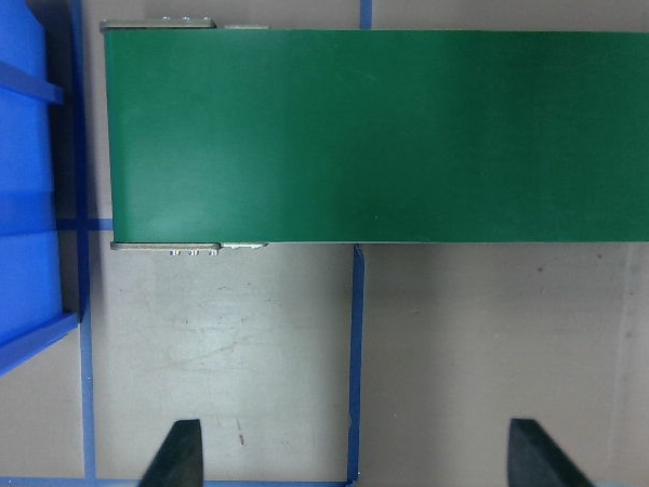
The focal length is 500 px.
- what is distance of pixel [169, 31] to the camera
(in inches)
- 13.7 inches
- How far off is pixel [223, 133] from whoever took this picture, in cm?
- 35.6 centimeters
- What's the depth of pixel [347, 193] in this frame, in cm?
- 36.2 centimeters
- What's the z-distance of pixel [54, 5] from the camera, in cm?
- 41.0 centimeters
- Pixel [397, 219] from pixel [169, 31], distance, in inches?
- 8.1 inches
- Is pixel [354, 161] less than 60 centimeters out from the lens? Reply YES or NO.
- YES
